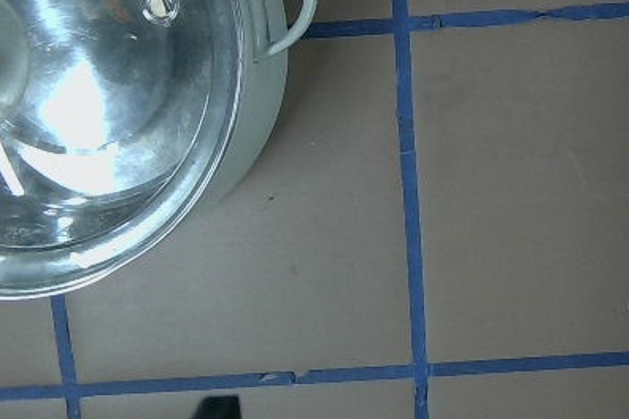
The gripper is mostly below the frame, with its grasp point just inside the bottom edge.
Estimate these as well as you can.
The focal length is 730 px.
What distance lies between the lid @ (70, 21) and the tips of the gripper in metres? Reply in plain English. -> Distance from the claw tips to the lid @ (70, 21) is estimated at 0.357 meters.
